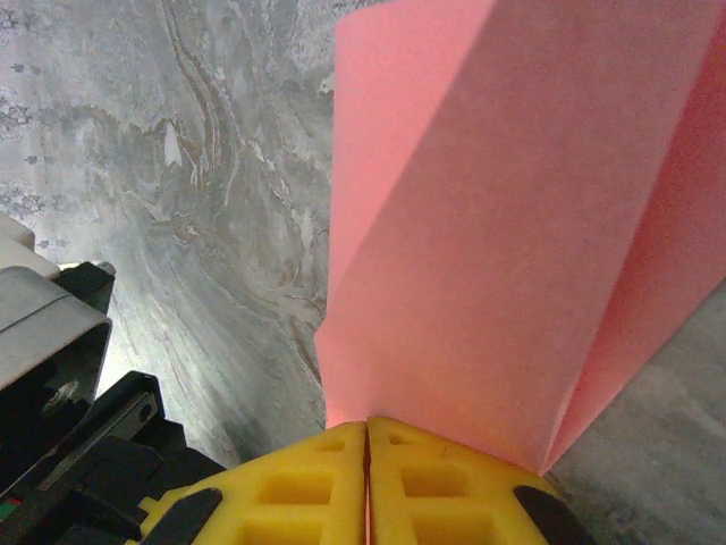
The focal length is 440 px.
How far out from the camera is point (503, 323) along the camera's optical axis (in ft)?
0.22

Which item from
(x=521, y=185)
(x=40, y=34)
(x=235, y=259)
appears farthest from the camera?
(x=40, y=34)

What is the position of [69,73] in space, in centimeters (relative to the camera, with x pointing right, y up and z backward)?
(-23.3, 15.8, -34.7)

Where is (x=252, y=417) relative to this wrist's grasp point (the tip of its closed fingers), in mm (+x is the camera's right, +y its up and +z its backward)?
(-41, -16, -63)

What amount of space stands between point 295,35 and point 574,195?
0.08m

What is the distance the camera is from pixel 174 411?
0.24 metres

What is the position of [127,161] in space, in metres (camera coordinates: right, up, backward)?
(-0.131, 0.061, -0.243)

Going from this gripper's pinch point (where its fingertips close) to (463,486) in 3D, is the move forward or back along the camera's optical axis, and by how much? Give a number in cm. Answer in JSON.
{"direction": "back", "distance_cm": 2.3}

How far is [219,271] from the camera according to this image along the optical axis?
161mm

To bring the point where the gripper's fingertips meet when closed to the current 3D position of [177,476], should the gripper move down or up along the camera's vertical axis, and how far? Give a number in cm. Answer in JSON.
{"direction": "down", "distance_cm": 2.4}

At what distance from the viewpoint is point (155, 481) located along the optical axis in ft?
0.41

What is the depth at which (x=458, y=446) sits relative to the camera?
0.08 m

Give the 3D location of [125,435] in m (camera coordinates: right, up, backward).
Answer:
(-0.081, -0.055, -0.149)

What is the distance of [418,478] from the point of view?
72mm

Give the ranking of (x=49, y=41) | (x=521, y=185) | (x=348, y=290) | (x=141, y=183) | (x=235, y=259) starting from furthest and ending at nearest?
(x=49, y=41) → (x=141, y=183) → (x=235, y=259) → (x=348, y=290) → (x=521, y=185)

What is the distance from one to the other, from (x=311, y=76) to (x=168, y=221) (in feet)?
0.41

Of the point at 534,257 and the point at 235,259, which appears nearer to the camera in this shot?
the point at 534,257

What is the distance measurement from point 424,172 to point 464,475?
4.9cm

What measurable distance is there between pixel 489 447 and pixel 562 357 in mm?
22

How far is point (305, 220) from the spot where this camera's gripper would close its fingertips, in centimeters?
5.4

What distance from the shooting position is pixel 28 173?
0.59 m

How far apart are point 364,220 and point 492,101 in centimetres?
3.4

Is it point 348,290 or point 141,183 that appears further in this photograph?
point 141,183

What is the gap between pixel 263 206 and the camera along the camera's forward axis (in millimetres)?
128

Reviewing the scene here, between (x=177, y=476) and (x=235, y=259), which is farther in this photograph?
(x=235, y=259)

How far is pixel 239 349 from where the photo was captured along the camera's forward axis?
15.6 centimetres
